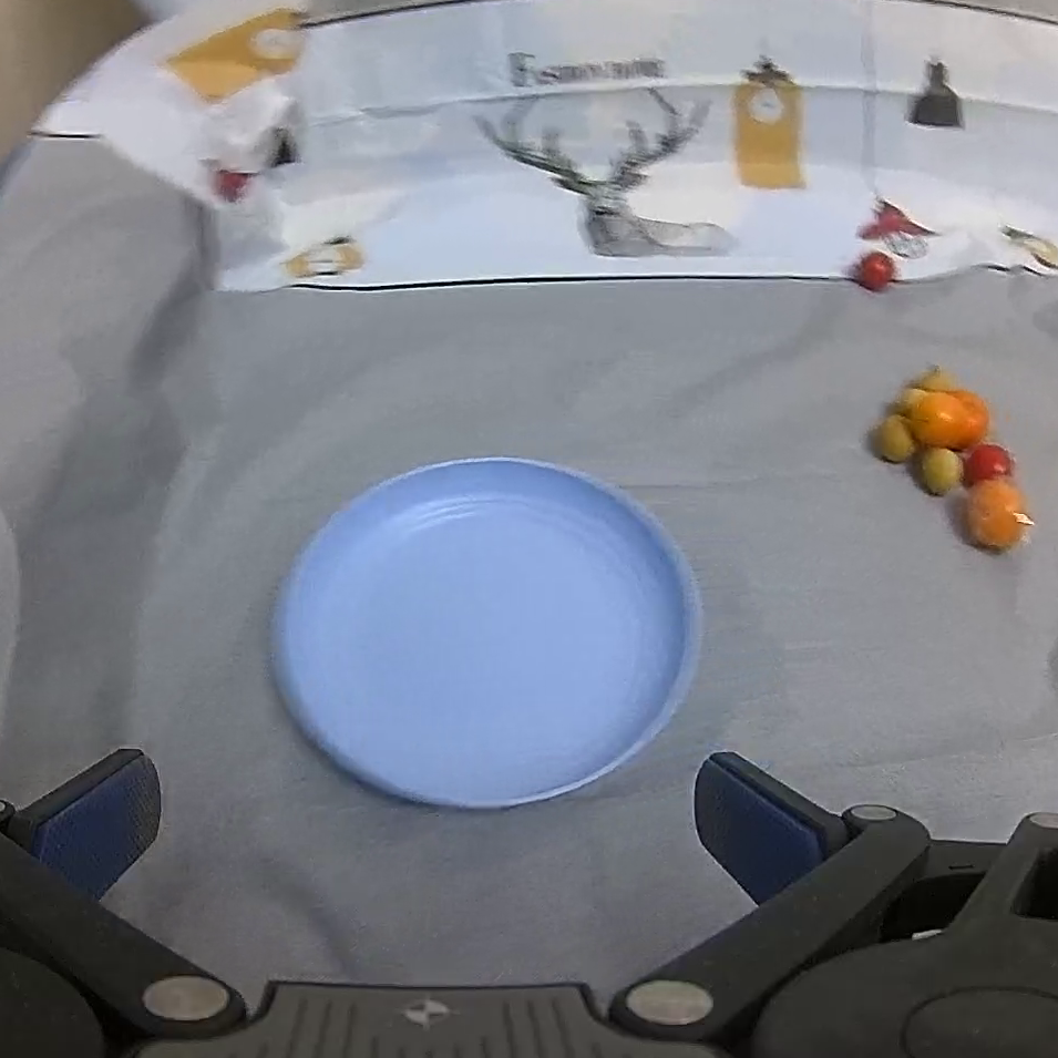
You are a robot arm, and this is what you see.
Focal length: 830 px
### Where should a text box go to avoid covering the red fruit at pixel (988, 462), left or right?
left

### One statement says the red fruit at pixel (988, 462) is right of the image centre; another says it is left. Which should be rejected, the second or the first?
the second

